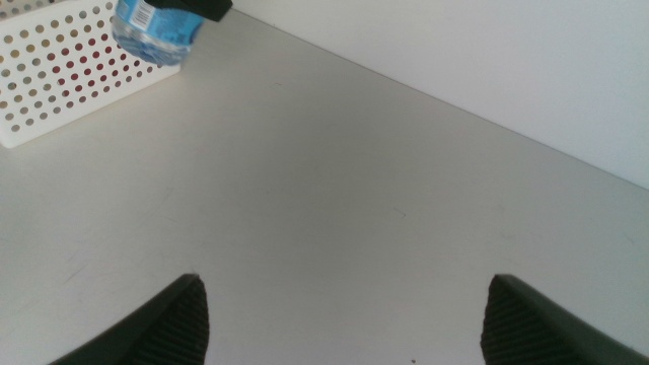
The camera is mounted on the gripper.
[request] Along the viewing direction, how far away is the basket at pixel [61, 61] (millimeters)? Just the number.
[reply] 509
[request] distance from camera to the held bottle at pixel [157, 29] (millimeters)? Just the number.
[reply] 358
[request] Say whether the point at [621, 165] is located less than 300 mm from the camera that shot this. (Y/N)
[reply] N
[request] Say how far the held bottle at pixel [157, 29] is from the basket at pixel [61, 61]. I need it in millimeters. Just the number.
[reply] 222
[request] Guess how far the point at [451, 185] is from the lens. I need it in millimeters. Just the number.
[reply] 525
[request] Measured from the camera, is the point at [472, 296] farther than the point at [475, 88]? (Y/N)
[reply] N
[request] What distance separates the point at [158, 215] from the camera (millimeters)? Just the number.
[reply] 472
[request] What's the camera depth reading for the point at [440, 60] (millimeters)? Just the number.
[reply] 624
